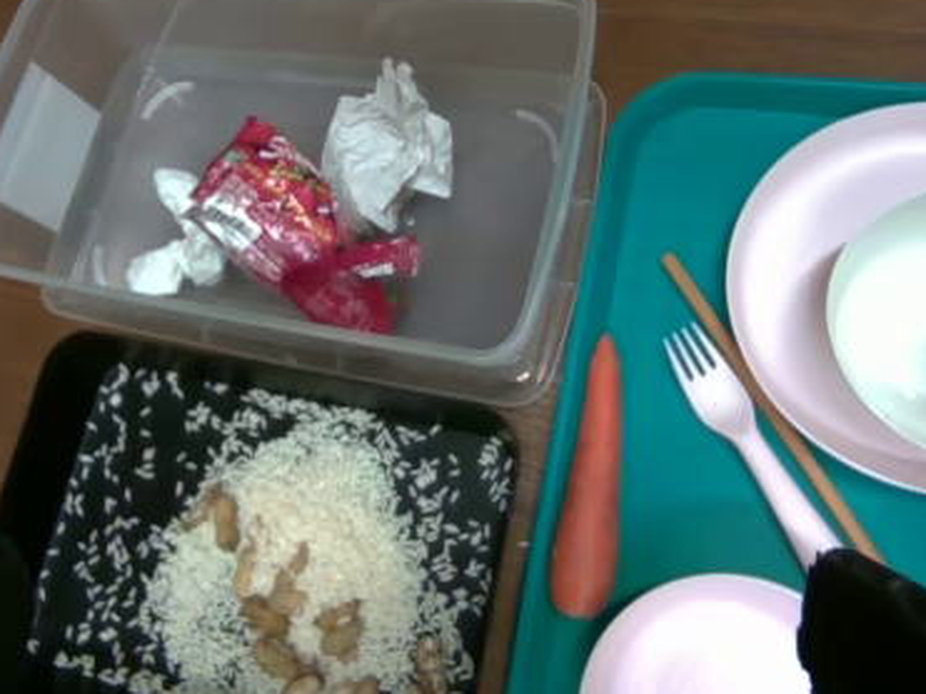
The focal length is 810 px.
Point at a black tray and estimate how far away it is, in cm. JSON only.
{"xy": [58, 692], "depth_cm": 42.6}
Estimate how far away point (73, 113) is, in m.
0.48
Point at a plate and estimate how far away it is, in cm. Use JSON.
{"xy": [907, 151], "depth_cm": 39.4}
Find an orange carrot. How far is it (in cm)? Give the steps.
Position in the image: (585, 552)
Endpoints: (580, 618), (603, 339)
Span in the image = √((603 - 580)² + (618 - 339)²) = 280 px
Actual span ≈ 12.9 cm
Distance from the camera = focal length · actual span / span in the image = 810 · 12.9 / 280 = 37.3 cm
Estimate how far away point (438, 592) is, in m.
0.39
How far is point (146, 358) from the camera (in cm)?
47.1
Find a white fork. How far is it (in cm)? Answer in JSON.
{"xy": [707, 380], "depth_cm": 38.6}
